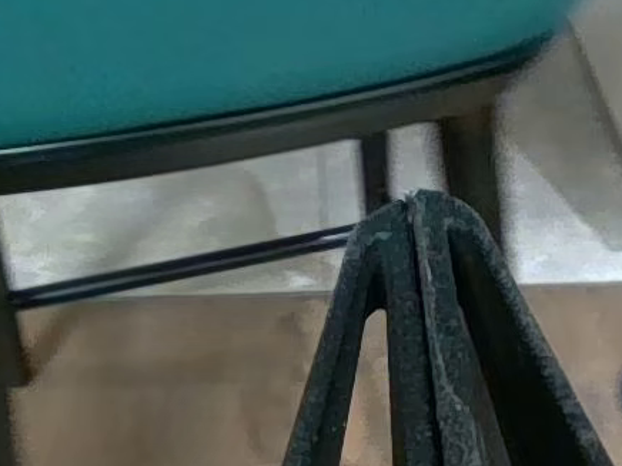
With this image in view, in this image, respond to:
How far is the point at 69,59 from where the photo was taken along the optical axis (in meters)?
0.31

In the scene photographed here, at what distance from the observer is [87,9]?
0.958ft

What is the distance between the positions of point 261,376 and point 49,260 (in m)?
0.30

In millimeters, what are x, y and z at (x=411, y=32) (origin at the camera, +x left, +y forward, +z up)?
(-37, 338, 73)

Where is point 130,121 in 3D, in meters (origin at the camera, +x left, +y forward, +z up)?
(0.065, 0.336, 0.040)

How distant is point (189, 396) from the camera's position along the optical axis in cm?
92.0

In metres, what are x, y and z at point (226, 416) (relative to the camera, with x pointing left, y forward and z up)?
(0.083, 0.901, -0.180)

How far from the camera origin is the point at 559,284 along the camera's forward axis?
3.338 feet

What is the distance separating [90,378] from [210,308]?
14.7cm

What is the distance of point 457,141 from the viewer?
0.47m

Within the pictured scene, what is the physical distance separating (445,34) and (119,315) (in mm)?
723

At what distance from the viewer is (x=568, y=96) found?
127.2 cm

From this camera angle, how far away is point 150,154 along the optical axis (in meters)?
0.36

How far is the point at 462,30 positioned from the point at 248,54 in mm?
85

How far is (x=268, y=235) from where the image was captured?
3.570 ft

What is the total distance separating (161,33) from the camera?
0.31 metres
